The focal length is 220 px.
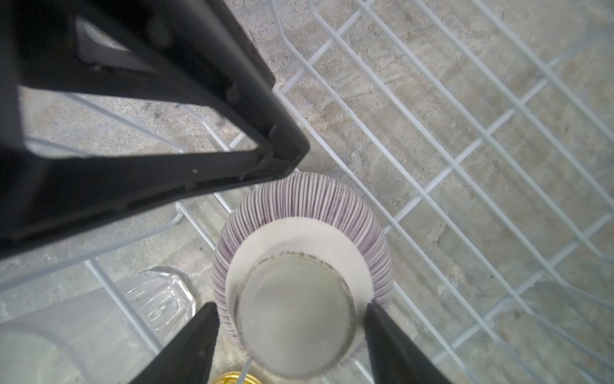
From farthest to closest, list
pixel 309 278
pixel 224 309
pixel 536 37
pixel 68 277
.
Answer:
pixel 68 277, pixel 536 37, pixel 224 309, pixel 309 278

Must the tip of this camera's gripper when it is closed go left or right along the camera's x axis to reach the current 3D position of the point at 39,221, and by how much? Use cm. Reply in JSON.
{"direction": "left", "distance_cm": 4.4}

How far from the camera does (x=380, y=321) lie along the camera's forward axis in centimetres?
7.8

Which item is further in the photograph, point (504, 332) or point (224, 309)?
point (504, 332)

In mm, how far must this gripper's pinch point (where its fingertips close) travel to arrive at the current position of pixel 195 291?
118

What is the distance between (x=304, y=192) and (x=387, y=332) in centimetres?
6.1

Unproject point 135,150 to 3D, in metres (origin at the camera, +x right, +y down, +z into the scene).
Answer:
(-0.131, -0.034, 0.182)

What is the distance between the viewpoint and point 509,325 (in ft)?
0.516

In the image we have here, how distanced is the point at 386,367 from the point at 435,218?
0.121 metres

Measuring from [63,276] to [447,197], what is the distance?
32.8 cm

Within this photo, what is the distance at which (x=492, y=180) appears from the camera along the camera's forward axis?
157 millimetres

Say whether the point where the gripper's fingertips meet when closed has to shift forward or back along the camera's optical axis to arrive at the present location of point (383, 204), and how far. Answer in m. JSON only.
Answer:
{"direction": "forward", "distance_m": 0.070}

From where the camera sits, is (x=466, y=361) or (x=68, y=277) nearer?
(x=466, y=361)

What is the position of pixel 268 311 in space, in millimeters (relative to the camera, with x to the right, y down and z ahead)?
(-9, 45, 86)

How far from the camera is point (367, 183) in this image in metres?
0.165

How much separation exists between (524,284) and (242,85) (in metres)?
0.228

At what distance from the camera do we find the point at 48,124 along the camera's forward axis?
0.190 meters

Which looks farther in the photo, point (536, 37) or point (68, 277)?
point (68, 277)

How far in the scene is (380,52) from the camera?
0.533 ft

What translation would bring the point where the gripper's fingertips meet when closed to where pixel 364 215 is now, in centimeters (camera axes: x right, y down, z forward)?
(3.8, -4.0, 1.4)

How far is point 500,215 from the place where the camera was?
156 mm

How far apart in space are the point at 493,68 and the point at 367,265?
0.170 meters

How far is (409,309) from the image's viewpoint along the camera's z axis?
0.537 feet

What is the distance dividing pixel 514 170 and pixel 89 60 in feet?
0.795

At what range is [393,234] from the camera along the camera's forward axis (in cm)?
16.4

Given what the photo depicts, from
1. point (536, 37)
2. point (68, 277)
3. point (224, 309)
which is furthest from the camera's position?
point (68, 277)

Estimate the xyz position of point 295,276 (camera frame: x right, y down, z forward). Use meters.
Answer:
(0.002, 0.031, 0.084)
